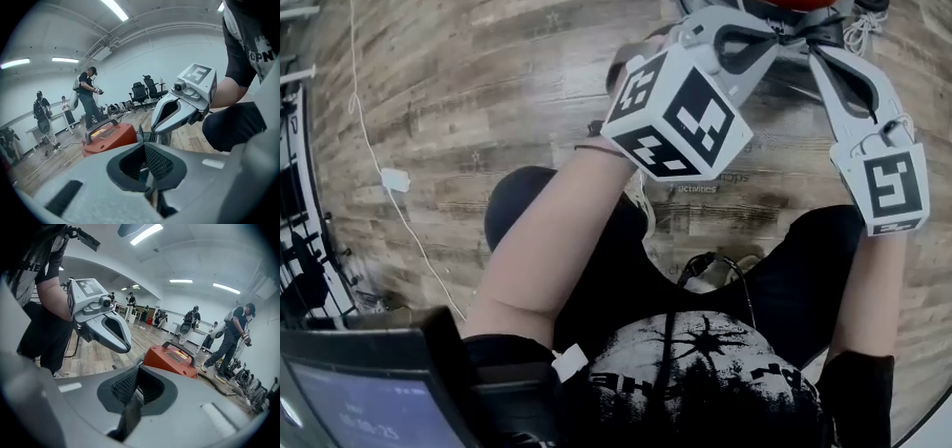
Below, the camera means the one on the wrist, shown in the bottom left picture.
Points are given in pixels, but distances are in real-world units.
For the log: distance between the point at (159, 336) and the point at (132, 348)?
Answer:
157 centimetres
please estimate depth for the point at (181, 307)
Answer:
383 centimetres
Need the closer of the point at (117, 304) and the point at (191, 365) to the camera.
Answer:
the point at (191, 365)
Find the depth of the point at (132, 348).
Answer:
101 centimetres
How far is the point at (143, 295) from me, looking through this camera?
Answer:
580 centimetres
what depth is the point at (159, 336) at
Answer:
235 centimetres
Need depth of the point at (113, 355) from the camera.
Answer:
70 centimetres
